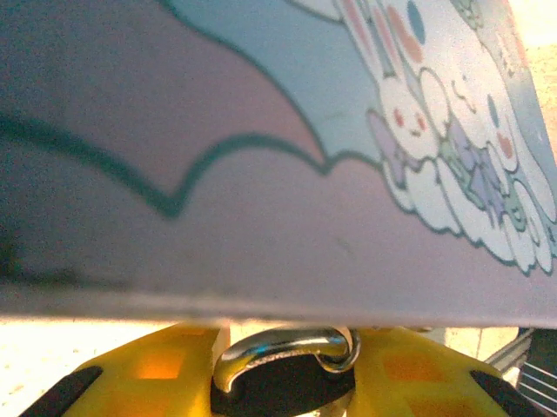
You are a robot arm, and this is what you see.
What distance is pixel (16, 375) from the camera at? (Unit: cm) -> The depth is 11.9 centimetres.
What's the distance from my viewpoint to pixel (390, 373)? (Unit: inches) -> Around 2.4 inches.
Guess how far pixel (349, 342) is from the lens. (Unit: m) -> That's 0.070 metres.
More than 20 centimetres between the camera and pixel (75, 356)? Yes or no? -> No
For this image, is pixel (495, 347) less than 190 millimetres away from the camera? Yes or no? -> No
